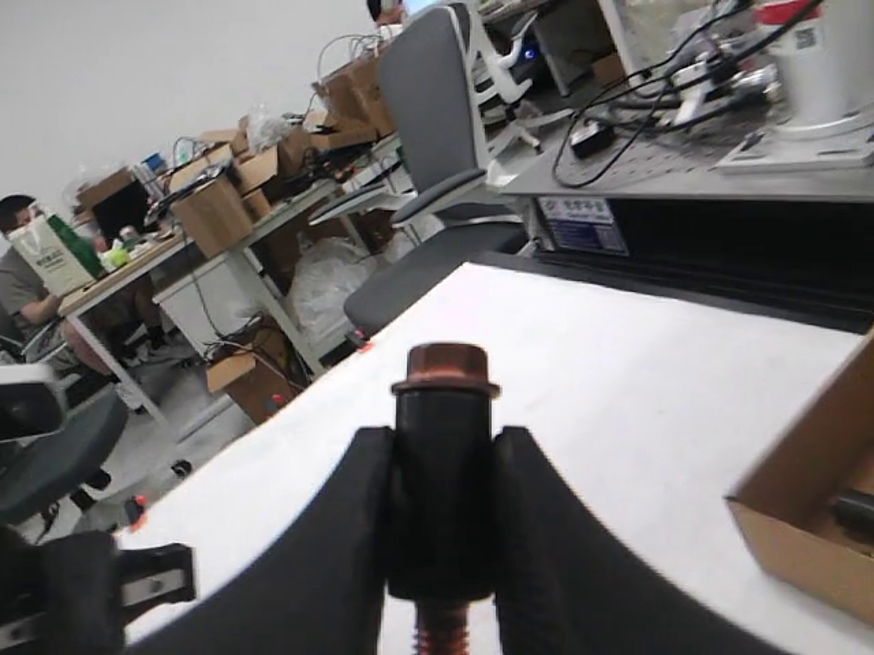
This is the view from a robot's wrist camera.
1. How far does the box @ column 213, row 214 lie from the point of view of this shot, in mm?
About 1878 mm
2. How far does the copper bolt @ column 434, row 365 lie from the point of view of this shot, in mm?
About 113 mm
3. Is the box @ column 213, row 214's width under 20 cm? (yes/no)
Yes
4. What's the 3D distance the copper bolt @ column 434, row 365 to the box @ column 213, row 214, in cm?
About 190.3 cm
